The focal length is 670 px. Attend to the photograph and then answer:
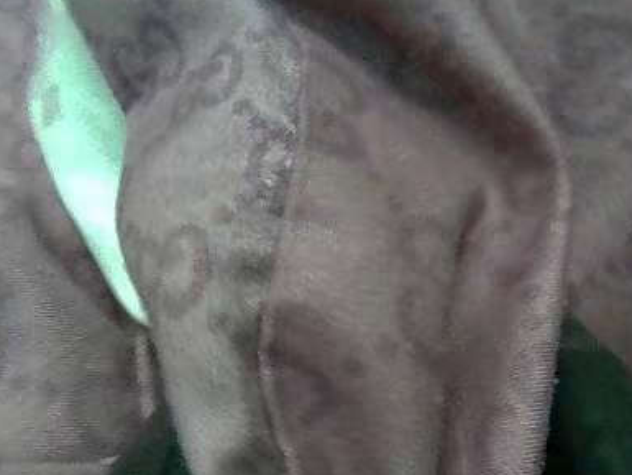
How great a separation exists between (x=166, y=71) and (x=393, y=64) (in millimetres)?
27

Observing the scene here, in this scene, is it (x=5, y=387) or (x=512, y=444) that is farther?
(x=5, y=387)

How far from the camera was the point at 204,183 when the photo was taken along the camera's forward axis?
0.227 feet

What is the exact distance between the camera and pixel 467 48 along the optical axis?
3.25 inches

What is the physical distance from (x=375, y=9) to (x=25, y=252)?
0.204ft

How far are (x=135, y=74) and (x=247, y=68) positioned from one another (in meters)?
0.02

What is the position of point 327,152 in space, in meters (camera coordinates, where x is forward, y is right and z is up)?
(0.072, 0.001, 0.009)

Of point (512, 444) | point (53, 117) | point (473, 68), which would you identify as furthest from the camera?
point (53, 117)

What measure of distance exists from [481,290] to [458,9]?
0.04 metres

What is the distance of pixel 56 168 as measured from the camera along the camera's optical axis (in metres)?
0.10

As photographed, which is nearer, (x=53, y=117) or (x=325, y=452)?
(x=325, y=452)

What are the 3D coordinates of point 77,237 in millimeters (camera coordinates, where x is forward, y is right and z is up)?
(103, -36, 0)

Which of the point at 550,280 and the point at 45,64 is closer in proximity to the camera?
the point at 550,280

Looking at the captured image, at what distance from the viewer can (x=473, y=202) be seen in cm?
7.9

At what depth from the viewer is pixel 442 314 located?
0.07 metres

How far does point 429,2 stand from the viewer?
0.08m

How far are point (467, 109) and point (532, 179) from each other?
0.48 inches

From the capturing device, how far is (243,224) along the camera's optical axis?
66 mm

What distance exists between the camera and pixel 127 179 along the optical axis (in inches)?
3.10

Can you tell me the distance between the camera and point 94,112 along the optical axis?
0.332 feet

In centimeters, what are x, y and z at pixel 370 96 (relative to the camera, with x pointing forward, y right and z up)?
(8.1, 0.6, 1.6)

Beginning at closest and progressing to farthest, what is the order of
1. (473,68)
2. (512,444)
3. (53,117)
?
(512,444) → (473,68) → (53,117)
